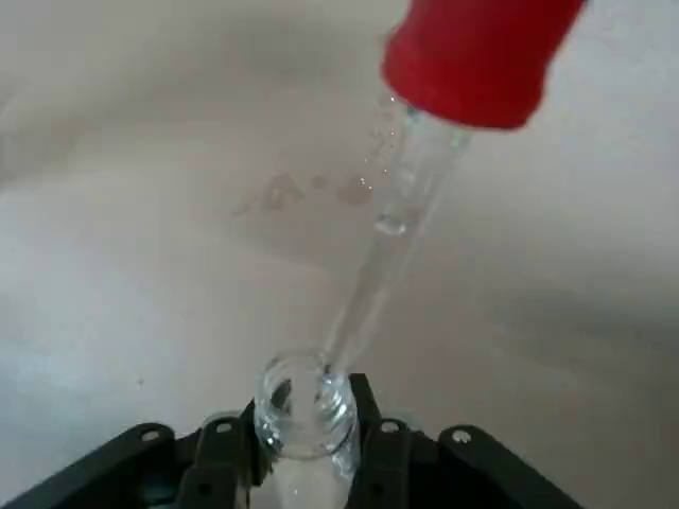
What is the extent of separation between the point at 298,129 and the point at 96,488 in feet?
0.871

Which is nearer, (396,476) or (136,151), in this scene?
(396,476)

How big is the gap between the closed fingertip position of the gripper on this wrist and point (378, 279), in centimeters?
14.1

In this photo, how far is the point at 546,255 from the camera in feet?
0.906

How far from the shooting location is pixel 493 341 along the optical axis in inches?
10.82

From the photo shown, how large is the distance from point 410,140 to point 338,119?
55 millimetres

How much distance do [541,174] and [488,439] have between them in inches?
9.09

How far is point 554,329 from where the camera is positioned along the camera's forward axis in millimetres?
271

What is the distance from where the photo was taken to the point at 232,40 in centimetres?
32.1

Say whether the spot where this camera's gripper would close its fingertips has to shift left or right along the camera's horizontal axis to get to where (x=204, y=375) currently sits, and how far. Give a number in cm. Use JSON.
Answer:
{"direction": "left", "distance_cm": 9.1}

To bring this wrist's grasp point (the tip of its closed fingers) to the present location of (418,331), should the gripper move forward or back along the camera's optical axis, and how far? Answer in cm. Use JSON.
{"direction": "forward", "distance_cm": 12.5}

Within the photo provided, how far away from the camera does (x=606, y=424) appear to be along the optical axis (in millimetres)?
261

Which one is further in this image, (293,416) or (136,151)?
(136,151)

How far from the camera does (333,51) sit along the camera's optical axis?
310 millimetres

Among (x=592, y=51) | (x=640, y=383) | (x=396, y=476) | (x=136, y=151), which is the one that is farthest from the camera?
(x=136, y=151)

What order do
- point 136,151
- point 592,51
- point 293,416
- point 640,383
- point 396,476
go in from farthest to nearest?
point 136,151 > point 592,51 > point 640,383 > point 293,416 > point 396,476

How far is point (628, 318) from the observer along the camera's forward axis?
266 mm

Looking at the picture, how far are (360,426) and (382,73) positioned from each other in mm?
264

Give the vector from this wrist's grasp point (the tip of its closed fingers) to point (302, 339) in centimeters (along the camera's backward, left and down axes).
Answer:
(-13.4, 1.9, 0.5)

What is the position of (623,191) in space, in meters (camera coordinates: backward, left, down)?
(-0.274, -0.189, -0.046)

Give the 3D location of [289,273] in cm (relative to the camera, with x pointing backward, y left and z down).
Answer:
(-29.7, 3.8, 0.9)

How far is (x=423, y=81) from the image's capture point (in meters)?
0.197

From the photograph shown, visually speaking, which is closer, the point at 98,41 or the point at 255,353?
the point at 255,353

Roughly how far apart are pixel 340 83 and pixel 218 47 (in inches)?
4.08

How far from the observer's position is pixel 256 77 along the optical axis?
0.315 metres

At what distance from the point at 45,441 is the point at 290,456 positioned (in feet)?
0.957

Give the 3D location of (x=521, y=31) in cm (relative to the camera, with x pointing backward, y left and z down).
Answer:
(-23.1, -10.2, -13.0)
